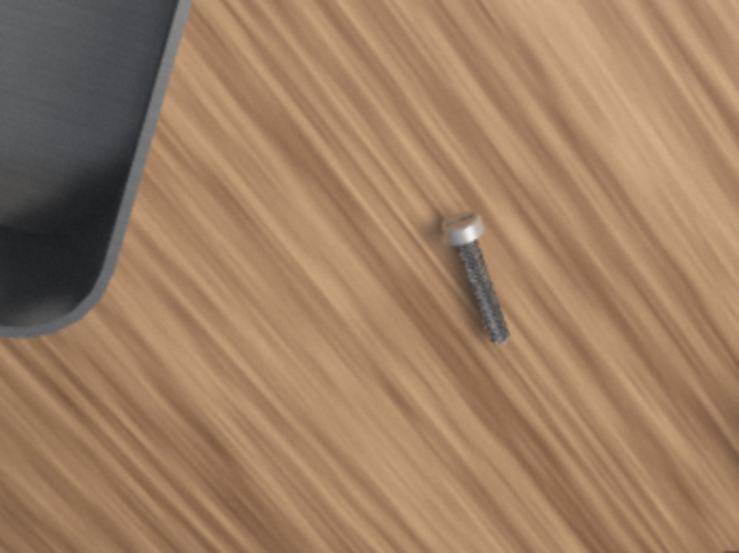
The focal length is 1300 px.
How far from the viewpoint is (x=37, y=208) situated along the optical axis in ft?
1.128

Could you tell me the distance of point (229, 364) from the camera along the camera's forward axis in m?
0.371

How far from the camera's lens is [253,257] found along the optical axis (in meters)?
0.359

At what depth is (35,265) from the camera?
0.326m

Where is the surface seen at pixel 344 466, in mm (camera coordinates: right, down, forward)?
(-7, 56, 388)

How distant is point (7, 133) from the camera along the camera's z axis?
335 mm

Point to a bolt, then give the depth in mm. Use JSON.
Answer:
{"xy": [475, 265], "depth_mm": 358}

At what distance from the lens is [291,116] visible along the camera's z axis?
1.129 feet

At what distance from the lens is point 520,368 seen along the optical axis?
0.381m

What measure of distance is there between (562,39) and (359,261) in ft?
0.269

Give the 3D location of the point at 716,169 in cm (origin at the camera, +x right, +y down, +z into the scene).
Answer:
(9.6, -3.0, 36.3)

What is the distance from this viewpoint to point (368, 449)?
0.387 meters
